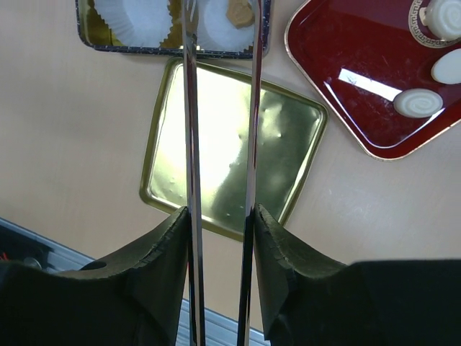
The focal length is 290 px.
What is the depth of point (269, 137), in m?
0.301
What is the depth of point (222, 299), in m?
0.379
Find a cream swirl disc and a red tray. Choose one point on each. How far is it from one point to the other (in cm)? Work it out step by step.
Cream swirl disc: pixel (413, 102), depth ≈ 25.2 cm
Red tray: pixel (362, 50), depth ≈ 25.9 cm
Gap across the image ≈ 6.5 cm
Depth gap = 25.9 - 25.2 = 0.7 cm
Total distance = √(gap across the image² + depth gap²) = √(6.5² + 0.7²) = 6.5 cm
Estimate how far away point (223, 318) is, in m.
0.387
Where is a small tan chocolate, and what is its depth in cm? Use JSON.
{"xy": [240, 14], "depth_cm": 25.6}
